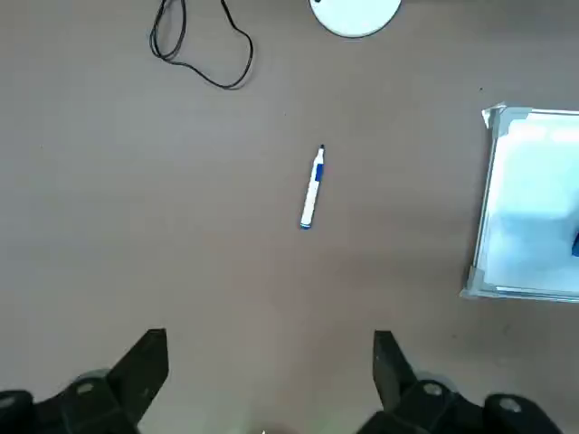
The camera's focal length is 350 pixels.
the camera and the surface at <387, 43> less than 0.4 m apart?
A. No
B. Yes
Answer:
A.
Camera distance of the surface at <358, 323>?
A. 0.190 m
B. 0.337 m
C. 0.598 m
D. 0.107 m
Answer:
C.
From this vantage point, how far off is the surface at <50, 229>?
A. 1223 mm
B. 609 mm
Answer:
B.
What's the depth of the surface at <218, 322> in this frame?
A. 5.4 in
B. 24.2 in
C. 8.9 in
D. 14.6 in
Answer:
B.
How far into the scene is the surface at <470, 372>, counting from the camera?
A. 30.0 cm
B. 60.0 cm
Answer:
B.
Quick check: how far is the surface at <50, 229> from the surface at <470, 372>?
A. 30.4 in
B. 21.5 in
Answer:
A.
